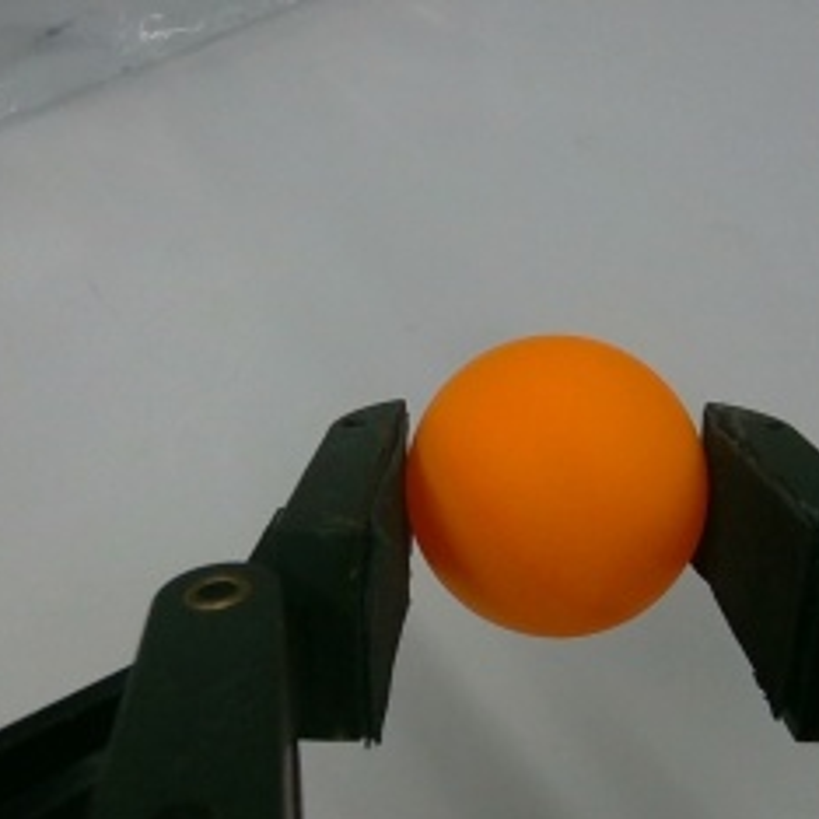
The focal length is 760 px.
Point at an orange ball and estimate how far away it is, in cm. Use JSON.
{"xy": [558, 488], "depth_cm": 8.1}
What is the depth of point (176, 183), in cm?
23.8
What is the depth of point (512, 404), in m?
0.085
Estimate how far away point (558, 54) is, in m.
0.282
